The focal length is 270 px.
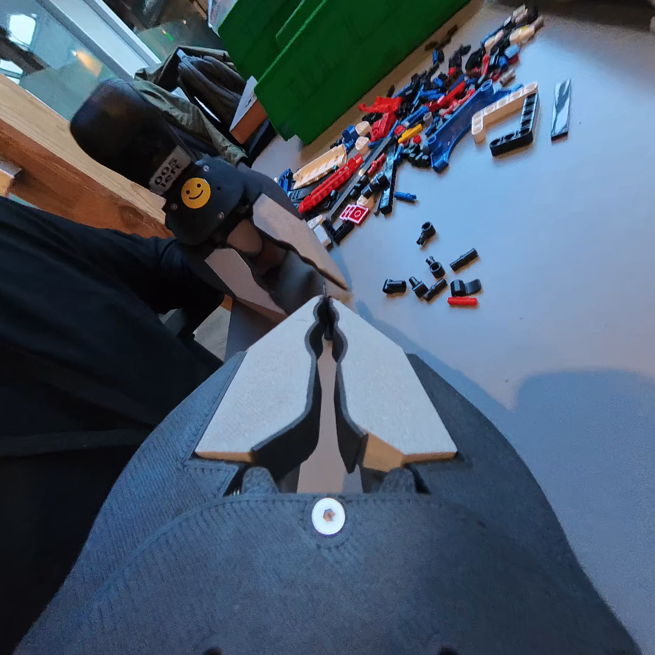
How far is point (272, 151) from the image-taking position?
557 mm

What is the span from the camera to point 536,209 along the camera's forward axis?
15.3cm

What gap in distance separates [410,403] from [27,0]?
16.653 ft

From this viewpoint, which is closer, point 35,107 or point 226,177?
point 226,177

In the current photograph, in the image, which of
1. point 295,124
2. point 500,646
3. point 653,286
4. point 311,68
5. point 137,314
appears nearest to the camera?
point 500,646

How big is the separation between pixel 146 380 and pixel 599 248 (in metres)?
0.353

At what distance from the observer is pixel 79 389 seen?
22.2 cm

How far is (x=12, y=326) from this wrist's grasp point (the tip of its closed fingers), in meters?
0.257

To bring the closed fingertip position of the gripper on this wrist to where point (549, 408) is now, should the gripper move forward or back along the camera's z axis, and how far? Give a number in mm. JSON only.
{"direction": "back", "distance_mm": 40}

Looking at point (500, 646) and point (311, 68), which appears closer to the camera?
point (500, 646)

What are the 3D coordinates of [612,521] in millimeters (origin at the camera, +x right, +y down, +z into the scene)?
(94, 64, 90)

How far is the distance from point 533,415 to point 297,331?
10.4 centimetres

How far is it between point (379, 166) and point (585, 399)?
0.255m

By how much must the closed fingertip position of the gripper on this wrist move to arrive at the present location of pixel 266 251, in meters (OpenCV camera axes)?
(-0.058, -0.059, 0.113)

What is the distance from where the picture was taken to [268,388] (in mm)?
81

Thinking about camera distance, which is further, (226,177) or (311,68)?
(311,68)

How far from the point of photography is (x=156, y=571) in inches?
1.70

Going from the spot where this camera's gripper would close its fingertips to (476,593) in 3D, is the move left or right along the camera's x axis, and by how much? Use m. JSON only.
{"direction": "right", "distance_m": 0.023}

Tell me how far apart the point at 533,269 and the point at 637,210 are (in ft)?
0.144

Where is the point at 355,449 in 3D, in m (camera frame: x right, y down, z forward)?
(0.007, 0.032, 0.071)

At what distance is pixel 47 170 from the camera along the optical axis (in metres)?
0.666

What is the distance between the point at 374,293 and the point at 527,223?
3.86 inches

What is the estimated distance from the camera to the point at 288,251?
315mm

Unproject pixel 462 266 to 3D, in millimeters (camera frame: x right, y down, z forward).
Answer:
(82, -37, 167)

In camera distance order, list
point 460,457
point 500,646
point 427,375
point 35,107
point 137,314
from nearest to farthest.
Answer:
1. point 500,646
2. point 460,457
3. point 427,375
4. point 137,314
5. point 35,107

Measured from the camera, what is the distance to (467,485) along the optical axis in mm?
58

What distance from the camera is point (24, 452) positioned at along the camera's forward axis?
20.1cm
